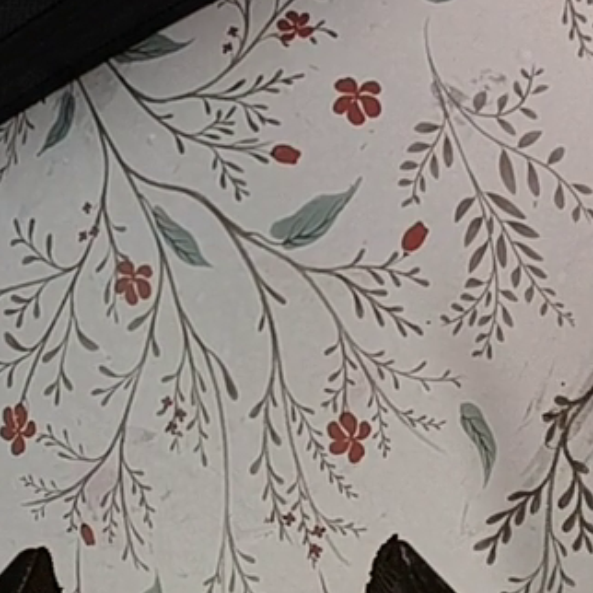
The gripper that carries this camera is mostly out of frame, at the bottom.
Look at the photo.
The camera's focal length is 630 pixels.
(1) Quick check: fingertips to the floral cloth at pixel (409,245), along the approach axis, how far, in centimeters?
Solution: around 10.2cm
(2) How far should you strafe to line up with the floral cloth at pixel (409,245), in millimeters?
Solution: right by 60mm
